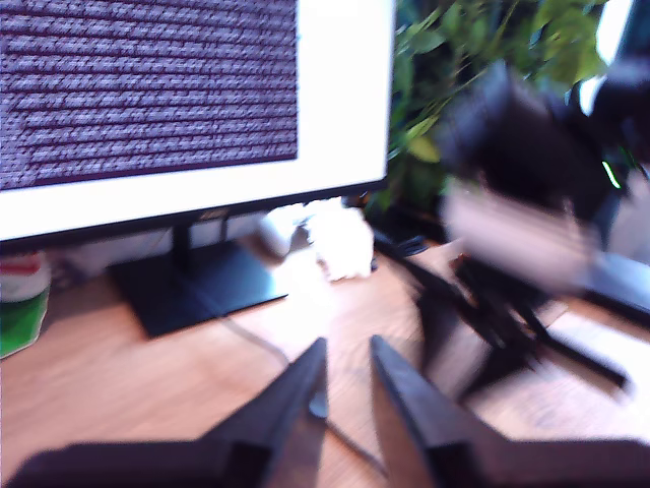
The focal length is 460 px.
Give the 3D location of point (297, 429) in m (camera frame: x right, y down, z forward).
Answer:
(-0.008, 0.034, 0.090)

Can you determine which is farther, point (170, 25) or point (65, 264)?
point (65, 264)

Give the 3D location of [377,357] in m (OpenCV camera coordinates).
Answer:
(0.010, 0.026, 0.115)

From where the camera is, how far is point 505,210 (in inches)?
8.89

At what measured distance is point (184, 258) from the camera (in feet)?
2.08

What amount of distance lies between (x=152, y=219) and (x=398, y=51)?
0.43m

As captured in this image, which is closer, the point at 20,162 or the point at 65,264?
the point at 20,162

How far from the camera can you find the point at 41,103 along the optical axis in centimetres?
39.8

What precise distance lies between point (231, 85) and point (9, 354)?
354 millimetres

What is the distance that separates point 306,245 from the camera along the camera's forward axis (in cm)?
74.8

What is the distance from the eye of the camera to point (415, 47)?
2.300 feet

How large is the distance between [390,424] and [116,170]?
43.5 centimetres

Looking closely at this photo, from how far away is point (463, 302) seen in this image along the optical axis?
295 millimetres

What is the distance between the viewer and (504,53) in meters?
0.83

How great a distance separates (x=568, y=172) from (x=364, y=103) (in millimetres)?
395

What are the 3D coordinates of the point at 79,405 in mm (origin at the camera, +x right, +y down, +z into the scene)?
(-229, 136, 412)

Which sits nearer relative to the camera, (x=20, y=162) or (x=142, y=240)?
(x=20, y=162)

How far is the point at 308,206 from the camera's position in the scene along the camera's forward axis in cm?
77.2

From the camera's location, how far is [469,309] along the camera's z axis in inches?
11.64

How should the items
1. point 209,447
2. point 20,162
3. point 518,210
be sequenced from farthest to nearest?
point 20,162, point 518,210, point 209,447

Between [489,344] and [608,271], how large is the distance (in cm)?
53.3

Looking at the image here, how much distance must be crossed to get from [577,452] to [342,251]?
2.038ft

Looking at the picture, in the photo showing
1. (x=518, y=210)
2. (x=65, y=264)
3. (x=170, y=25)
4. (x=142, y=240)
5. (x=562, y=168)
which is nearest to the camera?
(x=518, y=210)
